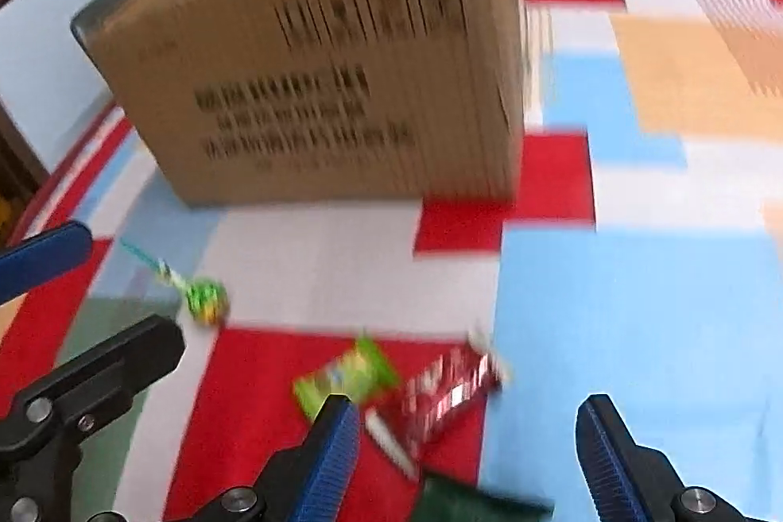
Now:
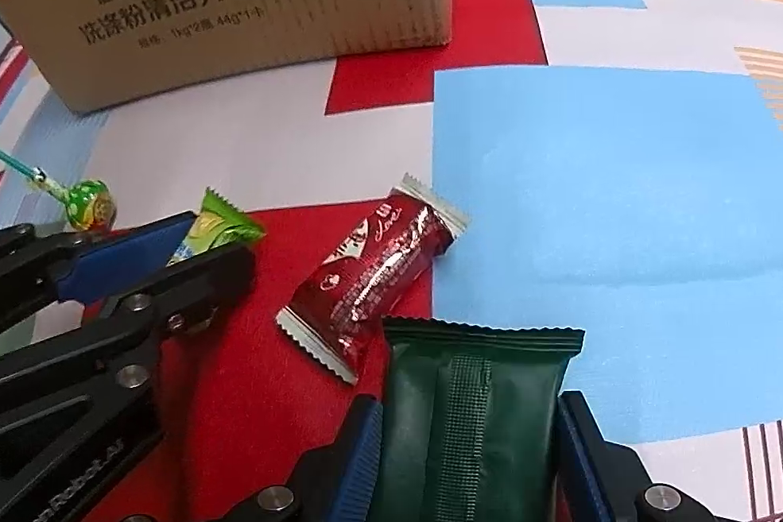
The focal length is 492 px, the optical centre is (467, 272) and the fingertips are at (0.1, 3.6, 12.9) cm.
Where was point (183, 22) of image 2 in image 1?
[294, 157]
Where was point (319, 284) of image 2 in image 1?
[402, 406]
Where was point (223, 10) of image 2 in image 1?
[330, 155]
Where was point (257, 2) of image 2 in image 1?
[360, 153]
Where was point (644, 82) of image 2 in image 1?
[674, 244]
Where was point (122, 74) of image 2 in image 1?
[236, 184]
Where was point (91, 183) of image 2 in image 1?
[211, 283]
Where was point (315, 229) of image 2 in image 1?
[401, 356]
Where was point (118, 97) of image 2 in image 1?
[230, 199]
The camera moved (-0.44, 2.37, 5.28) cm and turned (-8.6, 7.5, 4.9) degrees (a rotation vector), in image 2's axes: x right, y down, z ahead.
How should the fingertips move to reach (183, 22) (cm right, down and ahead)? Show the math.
Match in image 1: (294, 157)
Lens distortion: too large to triangulate
Estimated depth ≈ 17.4 cm
Right of the camera ≈ -12.9 cm
Down from the camera ≈ -11.4 cm
Offset = (right, down, depth) − fingertips = (-12.9, -11.4, 17.4) − (0.1, 3.6, 12.9) = (-13.0, -15.0, 4.5) cm
Between the fingers? no
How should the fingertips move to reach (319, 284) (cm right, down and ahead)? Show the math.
Match in image 1: (402, 406)
Lens distortion: too large to triangulate
Estimated depth ≈ 13.6 cm
Right of the camera = (x − centre x) × depth ÷ focal length = (319 − 467) × 13.6 ÷ 492 = -4.1 cm
Down from the camera = (y − centre y) × depth ÷ focal length = (284 − 272) × 13.6 ÷ 492 = 0.3 cm
Offset = (right, down, depth) − fingertips = (-4.1, 0.3, 13.6) − (0.1, 3.6, 12.9) = (-4.2, -3.3, 0.7) cm
Between the fingers? no
